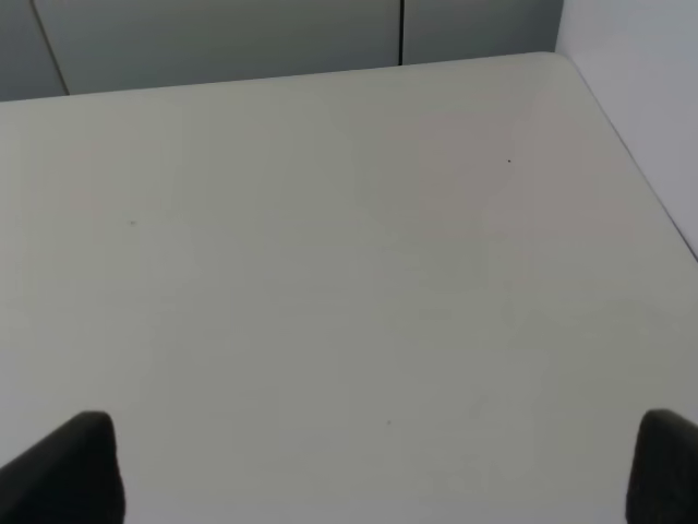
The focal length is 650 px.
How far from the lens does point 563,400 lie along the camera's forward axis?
411mm

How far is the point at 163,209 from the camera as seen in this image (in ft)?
1.746

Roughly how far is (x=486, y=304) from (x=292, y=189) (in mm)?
188

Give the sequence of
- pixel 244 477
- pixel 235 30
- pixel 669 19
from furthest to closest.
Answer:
1. pixel 235 30
2. pixel 669 19
3. pixel 244 477

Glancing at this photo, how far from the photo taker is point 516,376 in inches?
16.66

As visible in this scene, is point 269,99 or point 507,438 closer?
point 507,438

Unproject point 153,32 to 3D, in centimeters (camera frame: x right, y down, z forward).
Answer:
(-21.1, -25.5, 72.3)

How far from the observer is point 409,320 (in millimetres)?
454

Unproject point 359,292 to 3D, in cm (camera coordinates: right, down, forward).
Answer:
(0.9, 1.8, 47.1)

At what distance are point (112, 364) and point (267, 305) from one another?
10.9cm

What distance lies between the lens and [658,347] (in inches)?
17.13

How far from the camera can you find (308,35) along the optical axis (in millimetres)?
738

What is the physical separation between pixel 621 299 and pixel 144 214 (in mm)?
365

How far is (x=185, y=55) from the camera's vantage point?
0.744 metres

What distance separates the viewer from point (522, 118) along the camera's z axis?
1.966 feet

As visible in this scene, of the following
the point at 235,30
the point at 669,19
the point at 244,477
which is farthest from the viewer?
the point at 235,30

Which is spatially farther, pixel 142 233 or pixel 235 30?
pixel 235 30

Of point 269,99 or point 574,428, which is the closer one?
point 574,428

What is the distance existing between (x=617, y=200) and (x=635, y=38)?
0.467 feet

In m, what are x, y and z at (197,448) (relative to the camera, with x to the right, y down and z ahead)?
(-0.089, 0.109, 0.396)

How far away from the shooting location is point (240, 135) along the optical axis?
59.2cm

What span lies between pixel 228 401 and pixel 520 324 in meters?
0.201

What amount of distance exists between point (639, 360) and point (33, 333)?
1.328 feet
